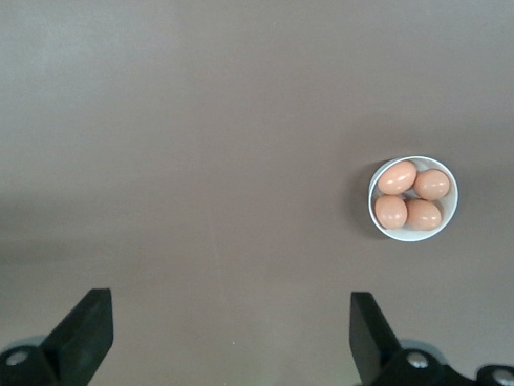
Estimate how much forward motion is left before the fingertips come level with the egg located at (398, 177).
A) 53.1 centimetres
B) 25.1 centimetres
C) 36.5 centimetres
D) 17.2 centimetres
C) 36.5 centimetres

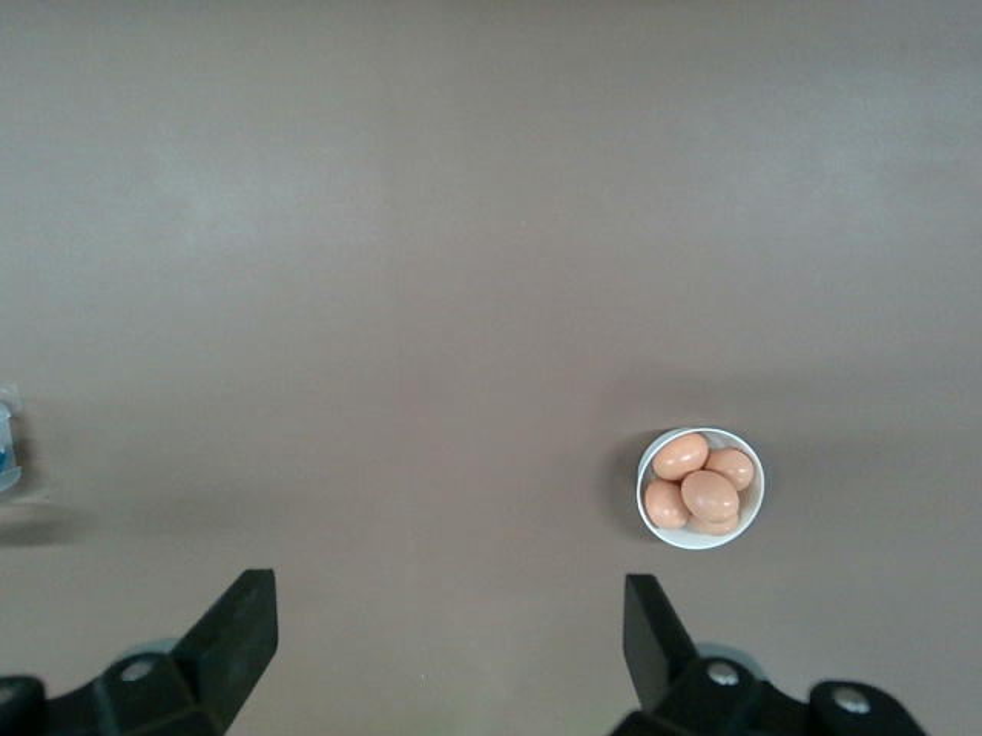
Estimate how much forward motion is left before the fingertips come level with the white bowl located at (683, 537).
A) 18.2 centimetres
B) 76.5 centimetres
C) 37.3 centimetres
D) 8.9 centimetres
C) 37.3 centimetres

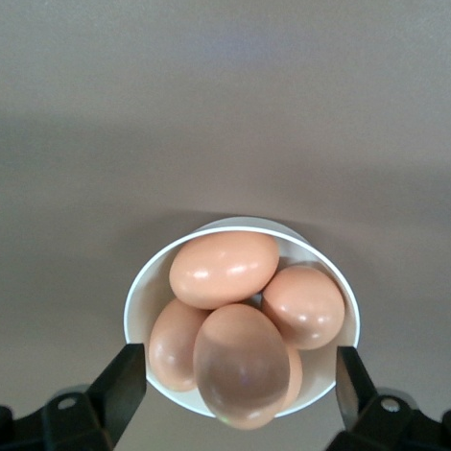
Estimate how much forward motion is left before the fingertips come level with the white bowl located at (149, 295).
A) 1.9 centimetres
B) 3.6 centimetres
B) 3.6 centimetres

